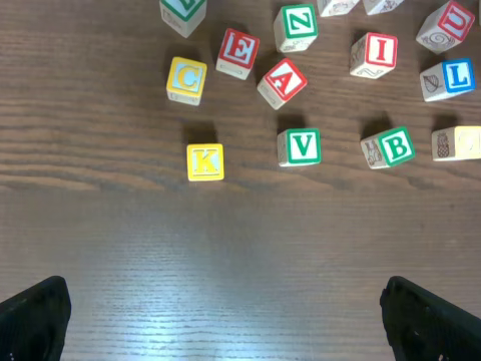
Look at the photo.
Input: To widen the gripper's gap from the green-faced cube at pixel (299, 140), is a move to the left or to the right needed?
A: left B: right
Output: A
Input: If the wooden block at pixel (187, 73) were picked up and set down at the green-faced cube at pixel (299, 140), which way would it have moved across the image: left or right?
A: left B: right
Output: B
Input: with the green-faced cube at pixel (299, 140) as reference, is the wooden block at pixel (187, 73) up or down in the image
A: down B: up
Output: B
